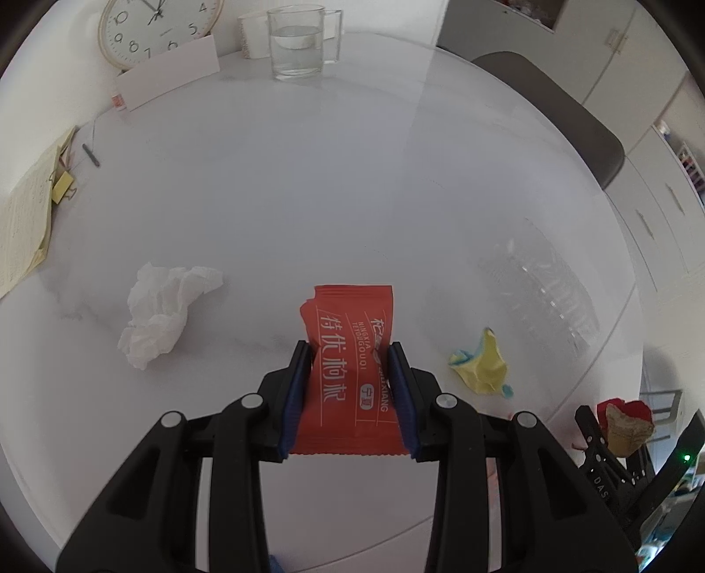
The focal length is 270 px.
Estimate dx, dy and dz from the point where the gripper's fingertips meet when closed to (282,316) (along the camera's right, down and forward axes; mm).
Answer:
(-48, -13, 66)

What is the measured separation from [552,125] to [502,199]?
37.0cm

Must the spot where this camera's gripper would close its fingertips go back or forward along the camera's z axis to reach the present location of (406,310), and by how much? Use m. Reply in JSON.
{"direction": "forward", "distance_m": 0.075}

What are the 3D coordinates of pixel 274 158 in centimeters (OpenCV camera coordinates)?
(-7.4, -13.4, 25.1)

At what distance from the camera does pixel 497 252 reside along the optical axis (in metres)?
0.233

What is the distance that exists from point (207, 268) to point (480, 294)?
0.760ft

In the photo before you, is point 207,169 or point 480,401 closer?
point 480,401

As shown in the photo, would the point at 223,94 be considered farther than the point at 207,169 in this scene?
Yes

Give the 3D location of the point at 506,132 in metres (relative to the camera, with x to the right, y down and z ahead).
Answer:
(0.247, -0.241, 0.317)

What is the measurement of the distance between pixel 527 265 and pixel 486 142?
0.617ft

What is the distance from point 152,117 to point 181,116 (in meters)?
0.074

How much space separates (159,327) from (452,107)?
448mm

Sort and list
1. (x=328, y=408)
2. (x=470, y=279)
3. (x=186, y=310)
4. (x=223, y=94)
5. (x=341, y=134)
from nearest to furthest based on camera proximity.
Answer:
1. (x=328, y=408)
2. (x=186, y=310)
3. (x=470, y=279)
4. (x=341, y=134)
5. (x=223, y=94)

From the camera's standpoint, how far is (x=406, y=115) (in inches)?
11.67

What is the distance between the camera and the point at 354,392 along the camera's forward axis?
0.325 feet

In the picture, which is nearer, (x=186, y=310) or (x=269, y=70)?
(x=186, y=310)

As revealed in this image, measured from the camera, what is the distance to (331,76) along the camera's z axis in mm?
322

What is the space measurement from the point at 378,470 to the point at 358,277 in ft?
0.487

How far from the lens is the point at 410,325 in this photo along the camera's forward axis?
0.663 ft

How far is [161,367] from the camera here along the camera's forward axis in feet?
0.566

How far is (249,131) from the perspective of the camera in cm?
26.5

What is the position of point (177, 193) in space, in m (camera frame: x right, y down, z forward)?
(-0.175, -0.097, 0.229)

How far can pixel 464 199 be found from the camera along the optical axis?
0.252 m

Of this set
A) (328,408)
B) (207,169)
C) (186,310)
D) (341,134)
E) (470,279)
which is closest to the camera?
(328,408)

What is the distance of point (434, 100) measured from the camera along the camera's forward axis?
32.1cm

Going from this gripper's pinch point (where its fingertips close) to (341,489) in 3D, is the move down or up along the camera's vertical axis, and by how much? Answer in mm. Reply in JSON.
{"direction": "down", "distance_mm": 109}

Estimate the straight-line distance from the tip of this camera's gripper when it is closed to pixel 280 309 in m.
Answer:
0.085
